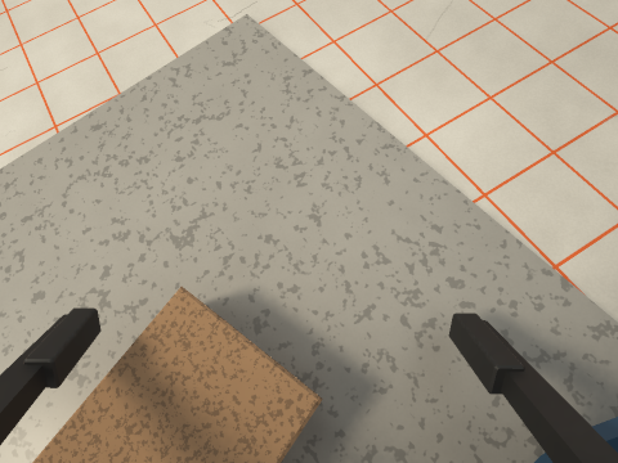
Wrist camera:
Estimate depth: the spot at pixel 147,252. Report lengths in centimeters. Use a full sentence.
The range from the camera to the spot at pixel 147,252 is 13 centimeters.

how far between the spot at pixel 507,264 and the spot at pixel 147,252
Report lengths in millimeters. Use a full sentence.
Measured in 3D, the distance from the spot at pixel 507,264 to the spot at pixel 147,252 is 121 millimeters.

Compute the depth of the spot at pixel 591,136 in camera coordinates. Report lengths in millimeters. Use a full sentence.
Seen from the camera, the spot at pixel 591,136 lies at a depth of 147 millimeters.

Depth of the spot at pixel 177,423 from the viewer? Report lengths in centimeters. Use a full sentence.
The spot at pixel 177,423 sits 9 centimeters from the camera.

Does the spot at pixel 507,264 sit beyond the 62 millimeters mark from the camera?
Yes

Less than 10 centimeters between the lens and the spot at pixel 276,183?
No

